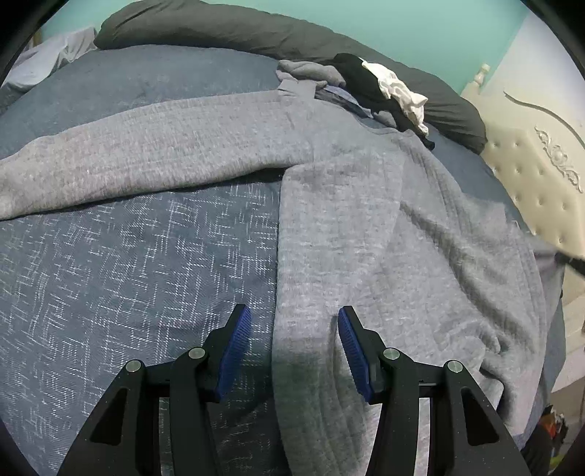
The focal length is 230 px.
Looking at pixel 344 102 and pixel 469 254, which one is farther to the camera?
pixel 344 102

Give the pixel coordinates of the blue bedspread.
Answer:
(128,278)

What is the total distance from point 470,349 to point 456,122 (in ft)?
3.362

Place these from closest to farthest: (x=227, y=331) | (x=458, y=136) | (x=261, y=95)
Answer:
(x=227, y=331) → (x=261, y=95) → (x=458, y=136)

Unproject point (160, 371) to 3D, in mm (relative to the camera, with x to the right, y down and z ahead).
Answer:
(-53, 48, 69)

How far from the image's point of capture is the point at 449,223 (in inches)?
11.28

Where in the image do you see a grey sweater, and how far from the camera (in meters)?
(384,227), 0.189 meters

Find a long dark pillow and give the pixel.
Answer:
(219, 29)

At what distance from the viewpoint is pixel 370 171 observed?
212 millimetres

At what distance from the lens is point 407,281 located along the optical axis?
200 millimetres

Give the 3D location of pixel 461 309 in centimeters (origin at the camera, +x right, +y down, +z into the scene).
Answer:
(20.8, 7.4, 21.5)

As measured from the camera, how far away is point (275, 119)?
0.263 metres

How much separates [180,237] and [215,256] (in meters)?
0.031

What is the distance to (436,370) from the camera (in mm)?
61

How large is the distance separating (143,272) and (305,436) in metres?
0.147

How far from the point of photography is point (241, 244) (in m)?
0.169

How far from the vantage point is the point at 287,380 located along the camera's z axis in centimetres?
11.5

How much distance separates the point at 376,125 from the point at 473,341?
0.487m

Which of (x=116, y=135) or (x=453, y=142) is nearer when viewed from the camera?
(x=116, y=135)

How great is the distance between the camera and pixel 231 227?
173mm
